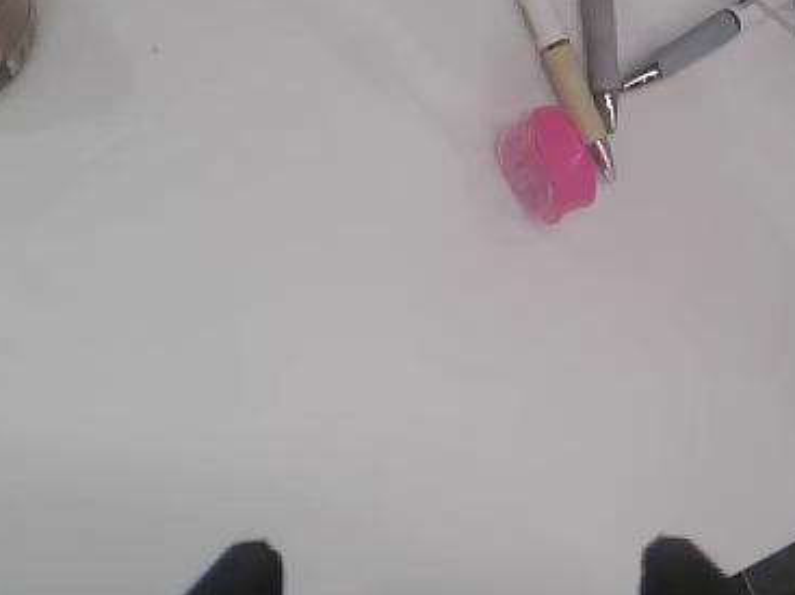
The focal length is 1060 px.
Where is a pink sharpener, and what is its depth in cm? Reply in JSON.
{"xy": [544, 161], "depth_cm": 36.3}
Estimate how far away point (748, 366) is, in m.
0.412
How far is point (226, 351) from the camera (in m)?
0.362
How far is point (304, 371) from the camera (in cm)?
36.9
